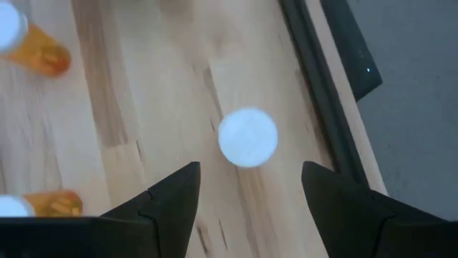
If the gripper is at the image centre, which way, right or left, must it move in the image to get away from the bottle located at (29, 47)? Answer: Right
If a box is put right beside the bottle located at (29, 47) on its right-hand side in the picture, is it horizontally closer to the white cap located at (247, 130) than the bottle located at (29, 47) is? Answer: Yes
